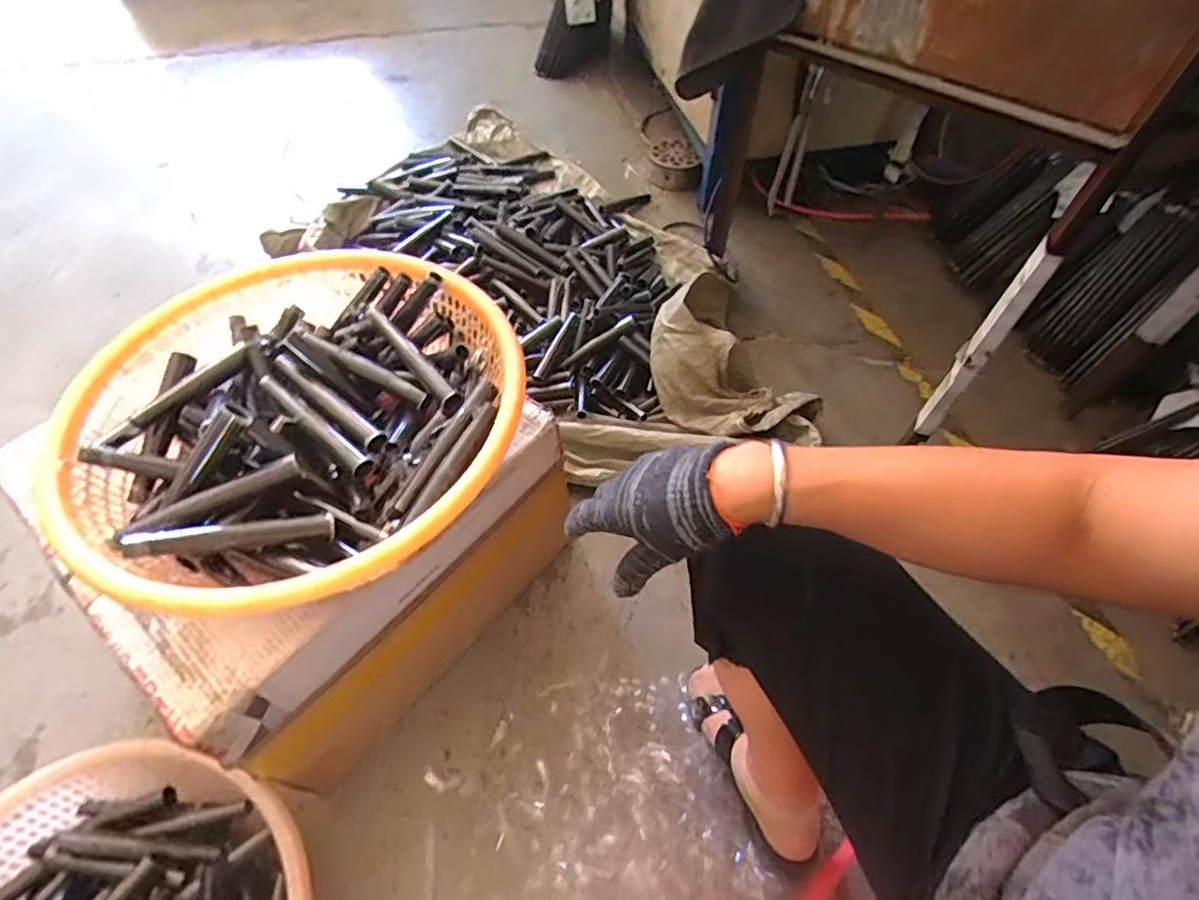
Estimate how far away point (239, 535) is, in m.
0.489
